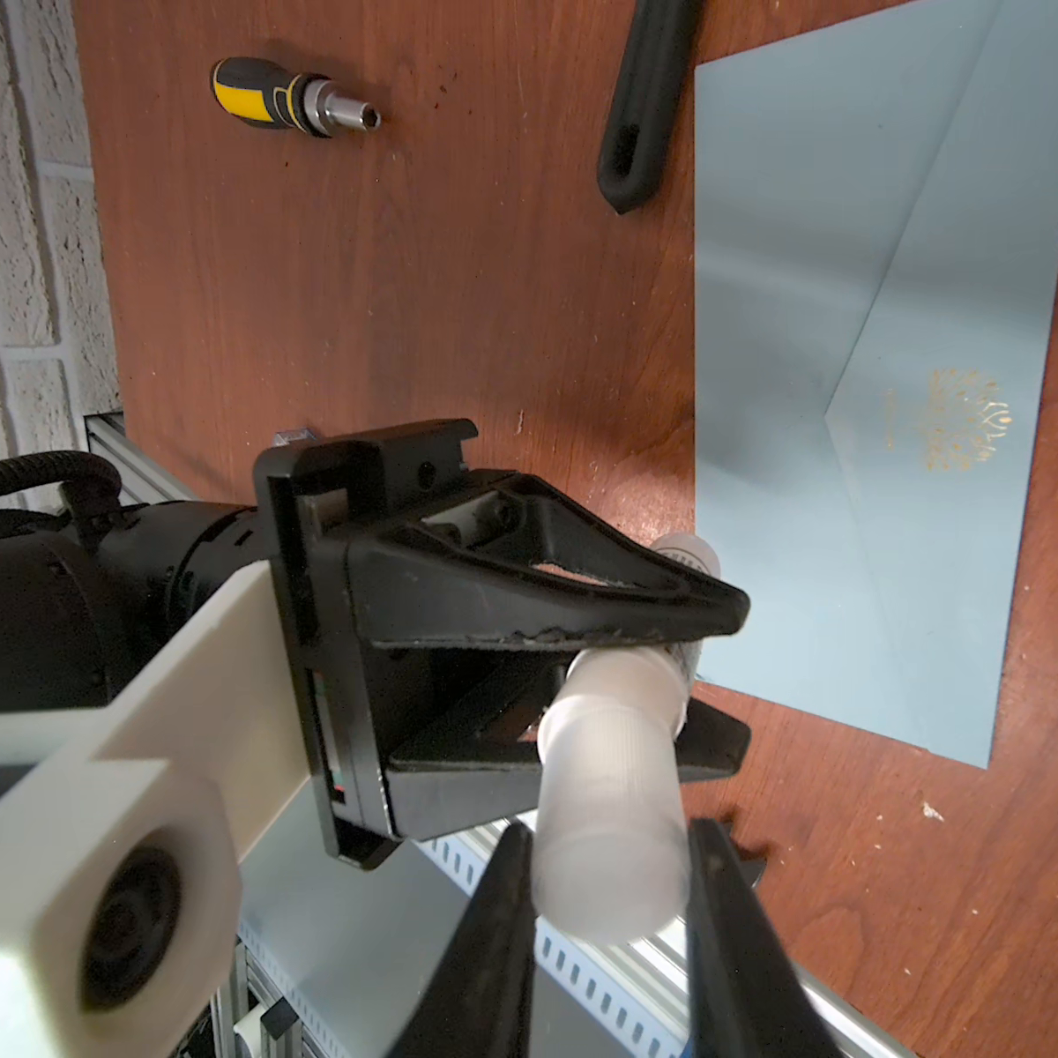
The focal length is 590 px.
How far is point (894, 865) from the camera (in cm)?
23.5
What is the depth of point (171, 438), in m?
0.508
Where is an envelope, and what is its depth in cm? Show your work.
Location: (806, 274)
Opposite edges: (695, 335), (1042, 384)
Span in pixels = sqrt((1042 - 695)^2 + (384 - 335)^2) = 350 px
Physical span ≈ 11.2 cm
Depth = focal length * physical span / span in pixels = 590 * 11.2 / 350 = 18.9 cm
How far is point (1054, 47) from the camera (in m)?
0.156
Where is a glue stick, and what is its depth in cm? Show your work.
Location: (614, 733)
Opposite edges: (541, 788), (680, 795)
Span in pixels = sqrt((680 - 541)^2 + (795 - 788)^2) = 139 px
Physical span ≈ 2.2 cm
Depth = focal length * physical span / span in pixels = 590 * 2.2 / 139 = 9.3 cm
